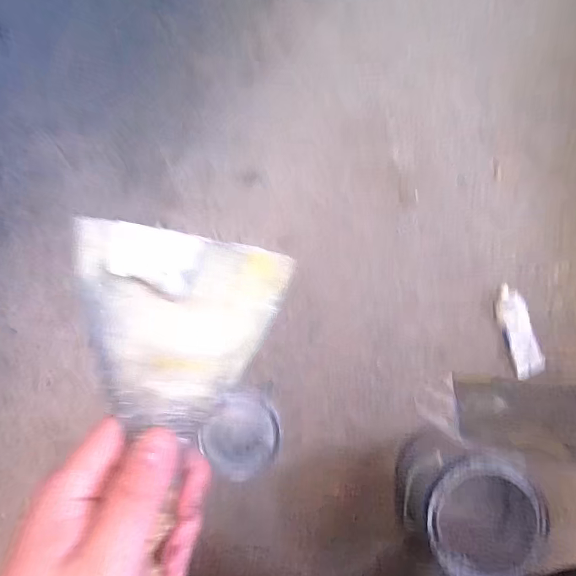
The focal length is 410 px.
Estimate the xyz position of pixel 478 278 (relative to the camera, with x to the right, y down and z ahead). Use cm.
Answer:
(32.5, -1.5, 68.8)

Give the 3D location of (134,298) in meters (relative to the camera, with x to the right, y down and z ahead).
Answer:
(-0.067, 0.004, 0.177)

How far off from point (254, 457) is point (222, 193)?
1.459 ft

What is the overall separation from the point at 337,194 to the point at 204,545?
59.2cm

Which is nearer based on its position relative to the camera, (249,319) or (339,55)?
(249,319)

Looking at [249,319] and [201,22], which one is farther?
[201,22]

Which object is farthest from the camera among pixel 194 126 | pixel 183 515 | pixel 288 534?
pixel 194 126

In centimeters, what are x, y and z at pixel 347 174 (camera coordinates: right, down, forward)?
(10.0, -19.1, 68.5)

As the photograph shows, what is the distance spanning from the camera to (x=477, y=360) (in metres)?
0.671

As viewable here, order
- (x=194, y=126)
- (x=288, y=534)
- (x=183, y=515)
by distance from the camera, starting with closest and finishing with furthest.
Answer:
(x=183, y=515)
(x=288, y=534)
(x=194, y=126)

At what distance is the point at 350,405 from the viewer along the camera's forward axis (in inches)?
26.23

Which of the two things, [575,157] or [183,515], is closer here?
[183,515]

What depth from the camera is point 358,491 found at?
645mm

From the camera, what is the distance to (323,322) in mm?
680

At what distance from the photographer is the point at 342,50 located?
0.703 meters

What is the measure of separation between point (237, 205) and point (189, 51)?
29.2 cm

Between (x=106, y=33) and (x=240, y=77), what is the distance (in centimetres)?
23.5

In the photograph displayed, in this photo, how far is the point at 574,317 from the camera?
684 mm

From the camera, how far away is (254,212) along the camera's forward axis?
0.703 metres

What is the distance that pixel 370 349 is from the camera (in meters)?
0.674

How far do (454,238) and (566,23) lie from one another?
445mm

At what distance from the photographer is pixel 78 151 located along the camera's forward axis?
708 mm

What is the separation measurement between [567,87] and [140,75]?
29.46 inches
